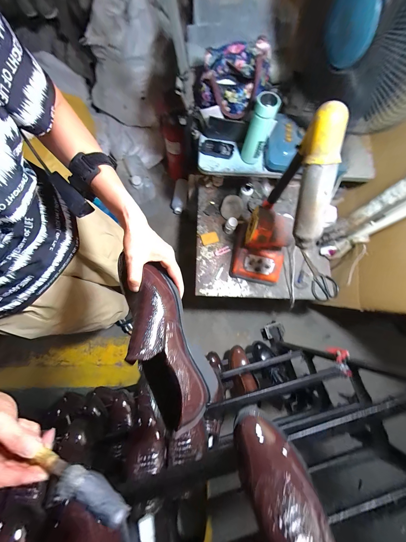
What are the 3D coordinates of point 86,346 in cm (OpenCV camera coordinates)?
(-65.3, 42.5, 110.1)

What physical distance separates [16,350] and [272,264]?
1347 millimetres

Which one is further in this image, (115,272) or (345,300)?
(345,300)

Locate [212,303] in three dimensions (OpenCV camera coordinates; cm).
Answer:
(6.0, 19.8, 118.2)

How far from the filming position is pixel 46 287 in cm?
39.9

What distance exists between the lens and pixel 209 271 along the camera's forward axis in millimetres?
813

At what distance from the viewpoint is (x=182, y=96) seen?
639 millimetres

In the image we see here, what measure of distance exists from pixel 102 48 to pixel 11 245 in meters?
1.25

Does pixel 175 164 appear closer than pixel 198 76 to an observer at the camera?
No

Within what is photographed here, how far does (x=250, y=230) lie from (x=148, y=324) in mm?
533

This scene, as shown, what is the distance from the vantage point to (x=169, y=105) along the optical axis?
96.9 cm

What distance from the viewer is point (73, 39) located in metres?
1.04

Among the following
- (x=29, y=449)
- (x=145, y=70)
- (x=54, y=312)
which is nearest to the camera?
(x=29, y=449)

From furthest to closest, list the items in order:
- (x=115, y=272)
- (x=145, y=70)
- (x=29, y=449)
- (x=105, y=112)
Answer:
(x=105, y=112)
(x=145, y=70)
(x=115, y=272)
(x=29, y=449)

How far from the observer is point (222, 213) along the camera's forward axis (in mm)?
855

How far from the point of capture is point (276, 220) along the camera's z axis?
2.076 ft

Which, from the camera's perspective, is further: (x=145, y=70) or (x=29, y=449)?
(x=145, y=70)

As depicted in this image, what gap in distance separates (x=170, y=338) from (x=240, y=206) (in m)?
0.71

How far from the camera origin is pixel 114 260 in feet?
1.85

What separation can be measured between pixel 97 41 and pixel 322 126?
1.28 m

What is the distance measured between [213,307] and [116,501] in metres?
1.00

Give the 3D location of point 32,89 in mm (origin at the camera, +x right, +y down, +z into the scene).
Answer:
(-196, -208, 225)

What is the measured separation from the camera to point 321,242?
0.85 metres
